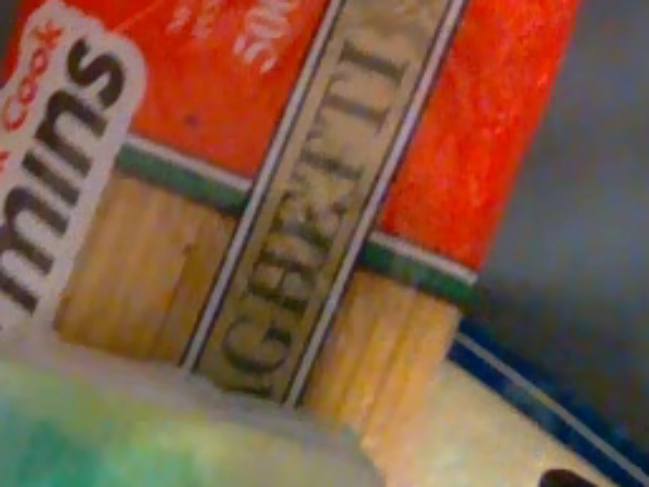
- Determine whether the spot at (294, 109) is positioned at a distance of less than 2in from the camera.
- no
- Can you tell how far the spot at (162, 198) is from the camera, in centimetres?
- 11.0cm
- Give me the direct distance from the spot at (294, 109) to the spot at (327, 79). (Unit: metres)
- 0.006m
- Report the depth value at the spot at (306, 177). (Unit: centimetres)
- 11.0cm
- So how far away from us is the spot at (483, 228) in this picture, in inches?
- 4.6in
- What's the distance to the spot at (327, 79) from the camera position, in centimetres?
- 11.0cm
